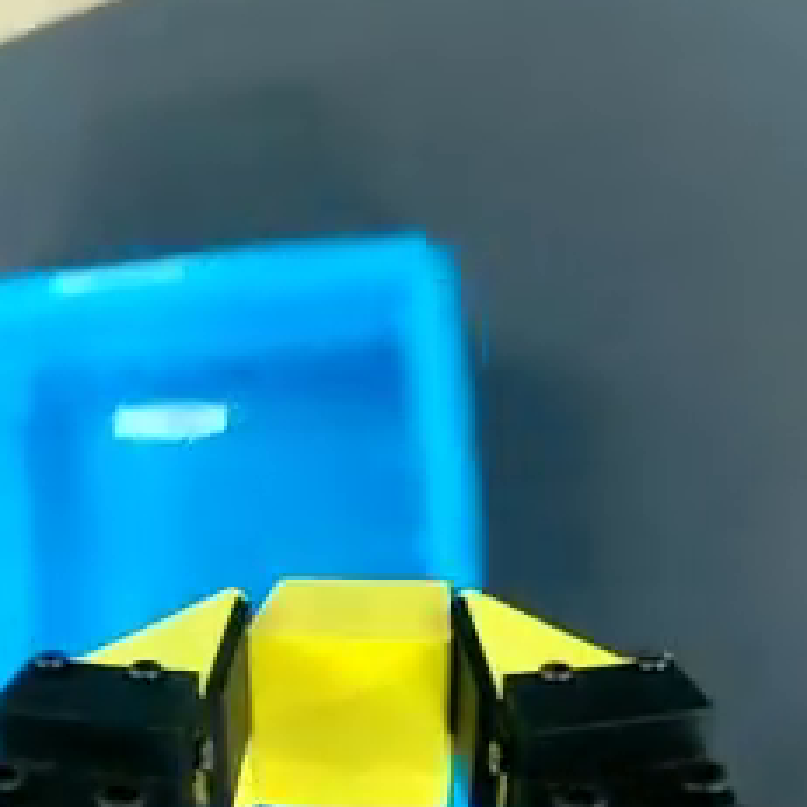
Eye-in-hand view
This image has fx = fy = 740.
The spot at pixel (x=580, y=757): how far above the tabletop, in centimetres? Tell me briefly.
It's 14.2 centimetres up.
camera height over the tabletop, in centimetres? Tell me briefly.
It's 23.0 centimetres up.
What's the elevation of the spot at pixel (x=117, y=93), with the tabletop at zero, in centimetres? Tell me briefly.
It's 0.0 centimetres up.
